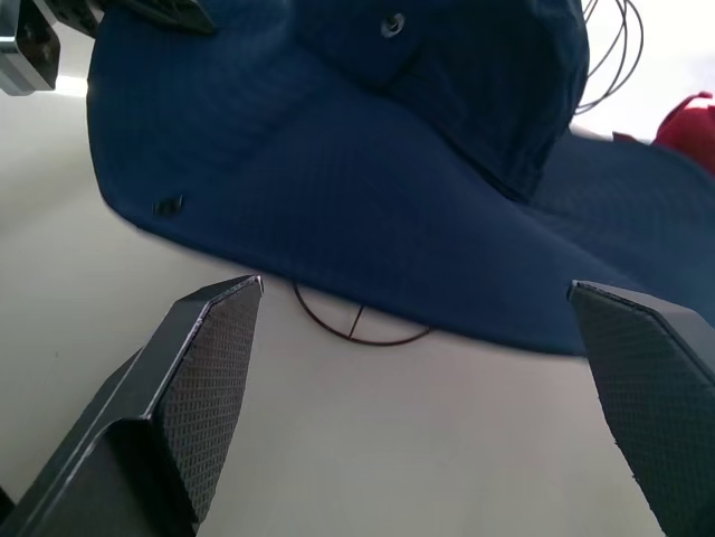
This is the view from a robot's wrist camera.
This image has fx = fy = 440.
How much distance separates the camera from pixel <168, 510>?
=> 68 millimetres
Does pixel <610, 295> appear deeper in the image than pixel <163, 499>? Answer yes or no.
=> yes
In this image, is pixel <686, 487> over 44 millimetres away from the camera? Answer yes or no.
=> yes
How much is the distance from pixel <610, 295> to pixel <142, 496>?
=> 92 millimetres
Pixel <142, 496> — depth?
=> 63 millimetres
